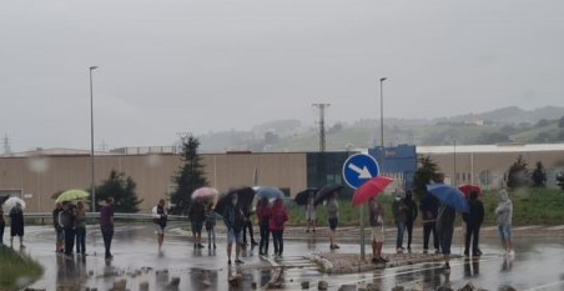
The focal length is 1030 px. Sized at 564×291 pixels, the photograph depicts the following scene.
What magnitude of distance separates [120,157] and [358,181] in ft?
187

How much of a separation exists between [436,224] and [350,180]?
3213 mm

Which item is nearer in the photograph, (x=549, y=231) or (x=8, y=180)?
(x=549, y=231)

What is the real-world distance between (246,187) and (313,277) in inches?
244

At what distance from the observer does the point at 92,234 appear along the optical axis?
4133 cm

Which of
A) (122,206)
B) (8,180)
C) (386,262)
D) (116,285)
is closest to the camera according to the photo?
(116,285)

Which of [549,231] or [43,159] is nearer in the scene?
[549,231]

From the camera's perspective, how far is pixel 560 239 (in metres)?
29.2

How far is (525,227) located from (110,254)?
48.3ft

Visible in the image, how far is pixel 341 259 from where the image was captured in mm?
22243

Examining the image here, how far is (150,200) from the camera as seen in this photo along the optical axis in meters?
78.0

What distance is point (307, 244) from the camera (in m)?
30.5

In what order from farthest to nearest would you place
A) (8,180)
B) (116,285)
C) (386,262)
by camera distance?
(8,180), (386,262), (116,285)

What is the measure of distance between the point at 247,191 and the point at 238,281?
7073 mm

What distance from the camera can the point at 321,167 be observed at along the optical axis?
79720mm

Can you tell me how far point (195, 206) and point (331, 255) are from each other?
785cm

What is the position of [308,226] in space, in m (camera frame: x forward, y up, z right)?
(35.85, -2.83, 0.94)

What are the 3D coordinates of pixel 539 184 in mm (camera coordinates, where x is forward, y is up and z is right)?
(48396, -1822, 12136)

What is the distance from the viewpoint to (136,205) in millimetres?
65278

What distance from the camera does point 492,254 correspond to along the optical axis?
79.8 feet

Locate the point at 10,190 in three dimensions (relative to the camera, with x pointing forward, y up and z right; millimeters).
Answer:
(77018, -3363, -20306)

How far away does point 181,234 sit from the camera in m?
39.4

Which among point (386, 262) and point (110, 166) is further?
point (110, 166)
